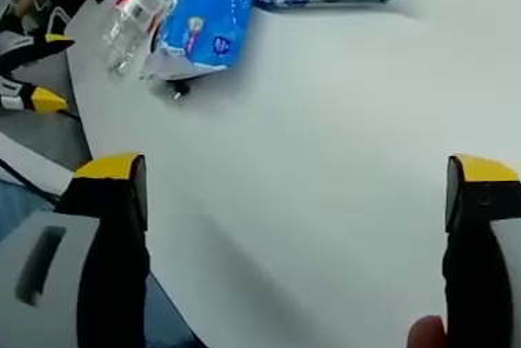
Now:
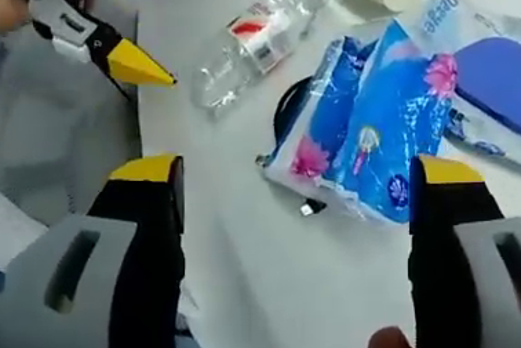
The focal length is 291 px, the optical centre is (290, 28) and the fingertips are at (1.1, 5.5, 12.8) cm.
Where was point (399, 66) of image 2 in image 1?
out of view
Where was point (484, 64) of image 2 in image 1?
out of view
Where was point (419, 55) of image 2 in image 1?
out of view
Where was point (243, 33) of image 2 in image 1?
[121, 3]
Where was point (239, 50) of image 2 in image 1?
[121, 15]
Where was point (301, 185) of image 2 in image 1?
[160, 71]
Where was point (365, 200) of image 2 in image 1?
[198, 60]
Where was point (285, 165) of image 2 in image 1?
[150, 64]
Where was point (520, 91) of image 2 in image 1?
out of view
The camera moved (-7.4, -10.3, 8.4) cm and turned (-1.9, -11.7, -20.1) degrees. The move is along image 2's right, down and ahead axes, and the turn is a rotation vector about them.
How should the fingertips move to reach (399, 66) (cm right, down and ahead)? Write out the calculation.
In image 1: out of view, so can't triangulate
Estimated depth ≈ 20.2 cm
Right of the camera ≈ 8.0 cm
Down from the camera ≈ 2.8 cm
From the fingertips = (right, down, depth) − fingertips = (8.0, 2.8, 20.2) − (1.1, 5.5, 12.8) = (6.9, -2.7, 7.4) cm
Would closing now pinch that exact spot? no
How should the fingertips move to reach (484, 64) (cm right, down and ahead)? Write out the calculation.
In image 1: out of view, so can't triangulate
Estimated depth ≈ 19.8 cm
Right of the camera ≈ 15.8 cm
Down from the camera ≈ 2.9 cm
From the fingertips = (right, down, depth) − fingertips = (15.8, 2.9, 19.8) − (1.1, 5.5, 12.8) = (14.7, -2.6, 7.0) cm
Would closing now pinch that exact spot? no
